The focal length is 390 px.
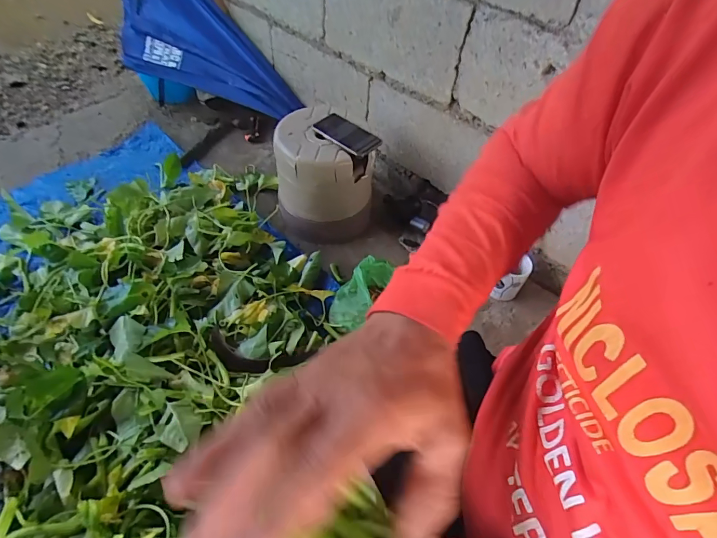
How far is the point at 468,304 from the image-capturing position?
290mm

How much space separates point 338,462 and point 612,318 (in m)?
0.16

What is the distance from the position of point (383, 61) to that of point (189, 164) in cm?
60.0

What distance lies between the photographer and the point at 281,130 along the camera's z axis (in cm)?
88.4

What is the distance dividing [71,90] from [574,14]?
6.757 ft

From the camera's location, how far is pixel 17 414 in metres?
0.60

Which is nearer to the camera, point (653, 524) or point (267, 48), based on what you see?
point (653, 524)

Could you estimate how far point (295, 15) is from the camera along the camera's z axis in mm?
1031

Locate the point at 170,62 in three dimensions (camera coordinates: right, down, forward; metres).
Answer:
(-0.542, -0.597, 1.139)

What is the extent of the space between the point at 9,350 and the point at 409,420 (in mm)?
840

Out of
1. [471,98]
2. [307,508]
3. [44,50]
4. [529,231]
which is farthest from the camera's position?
[44,50]

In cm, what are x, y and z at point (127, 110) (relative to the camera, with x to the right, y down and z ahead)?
(-73.5, -50.4, 125.7)

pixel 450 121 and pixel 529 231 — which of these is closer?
pixel 529 231

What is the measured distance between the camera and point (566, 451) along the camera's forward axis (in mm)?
245

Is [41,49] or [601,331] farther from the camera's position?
[41,49]

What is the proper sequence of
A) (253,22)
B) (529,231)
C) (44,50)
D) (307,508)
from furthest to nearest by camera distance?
1. (44,50)
2. (253,22)
3. (529,231)
4. (307,508)

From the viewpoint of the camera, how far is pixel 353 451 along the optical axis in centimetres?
20.2

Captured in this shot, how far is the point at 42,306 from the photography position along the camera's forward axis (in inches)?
29.93

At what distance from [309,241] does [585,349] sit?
32.23 inches

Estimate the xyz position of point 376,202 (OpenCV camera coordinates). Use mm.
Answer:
(55, -198, 1171)

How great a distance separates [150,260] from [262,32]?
2.574 feet

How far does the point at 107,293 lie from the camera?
0.73 metres

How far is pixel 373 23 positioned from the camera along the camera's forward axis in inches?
35.89
